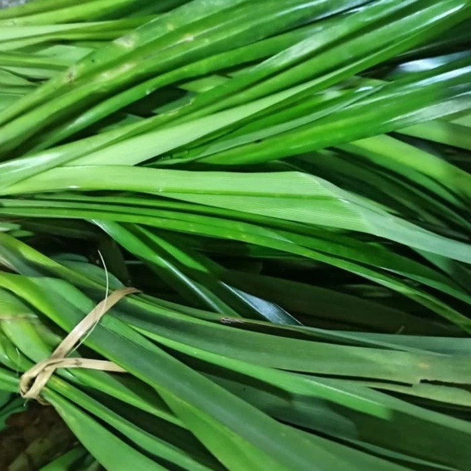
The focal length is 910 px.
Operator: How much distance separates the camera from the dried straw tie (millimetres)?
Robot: 552 mm
